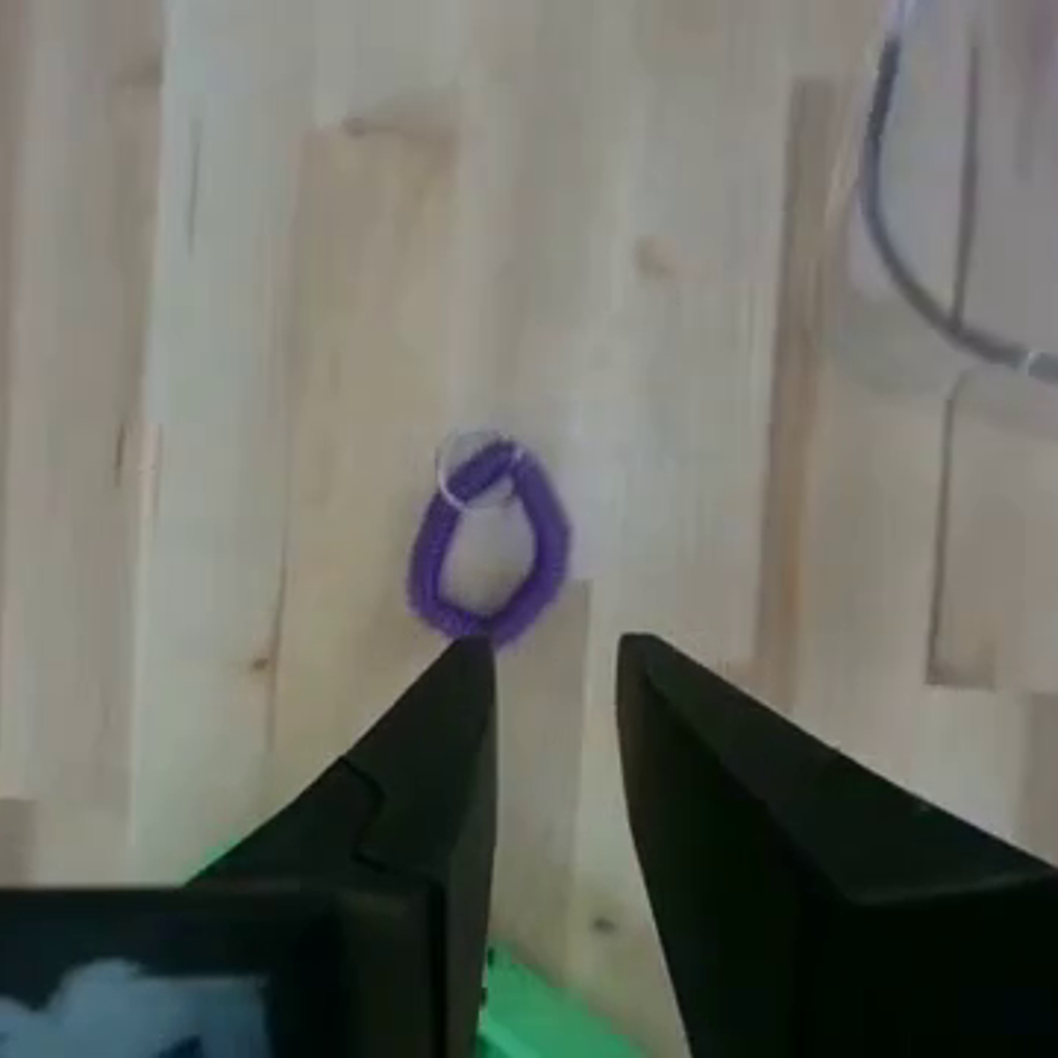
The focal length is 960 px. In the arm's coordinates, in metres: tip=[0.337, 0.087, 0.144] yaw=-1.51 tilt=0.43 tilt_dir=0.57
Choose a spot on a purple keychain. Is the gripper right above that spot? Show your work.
Purple keychain: at (504, 459)
Spot straight below the gripper: (646, 597)
Gap right in the image ≈ -0.039 m
Gap up in the image ≈ 0.037 m
Image right, in the arm's axes = (cos(yaw), sin(yaw)) = (cos(-1.51), sin(-1.51)) = (0.061, -0.998)
Image up, in the arm's axes = (-sin(yaw), cos(yaw)) = (0.998, 0.061)
Move = gap right × image right + gap up × image up = -0.039 × (0.061, -0.998) + 0.037 × (0.998, 0.061) = (0.035, 0.041) m
New position = tip + move = (0.337, 0.087) + (0.035, 0.041) = (0.372, 0.128) m
Distance to move = √(0.035² + 0.041²) = 0.054 m
Lined up (within 0.02 m)? 0.054 ≥ 0.02, so no
